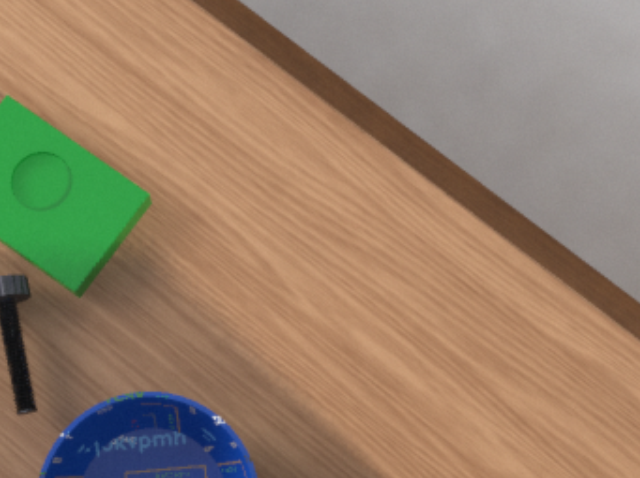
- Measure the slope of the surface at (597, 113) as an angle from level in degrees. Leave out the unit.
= 90
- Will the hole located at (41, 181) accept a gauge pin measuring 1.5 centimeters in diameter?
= yes
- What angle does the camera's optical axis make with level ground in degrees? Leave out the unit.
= 75
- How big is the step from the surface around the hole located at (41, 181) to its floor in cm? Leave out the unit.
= 0.3
